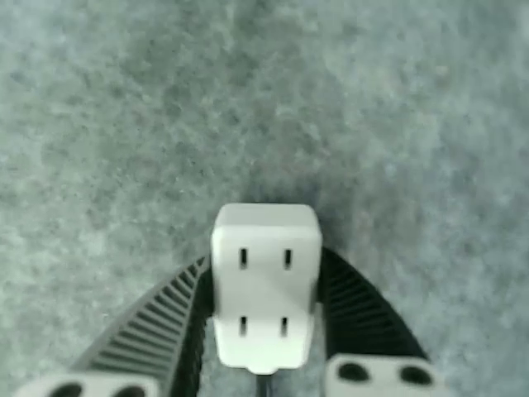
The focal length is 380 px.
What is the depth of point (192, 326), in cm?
8.9
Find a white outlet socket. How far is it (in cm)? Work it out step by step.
Pixel: (266, 298)
Edges: (266, 204), (266, 375)
Apparent size = 375 - 204 = 171 px
True size: about 4.9 cm
Depth = focal length * true size / apparent size = 380 * 4.9 / 171 = 10.9 cm
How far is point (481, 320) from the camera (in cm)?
13.0
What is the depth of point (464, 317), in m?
0.129
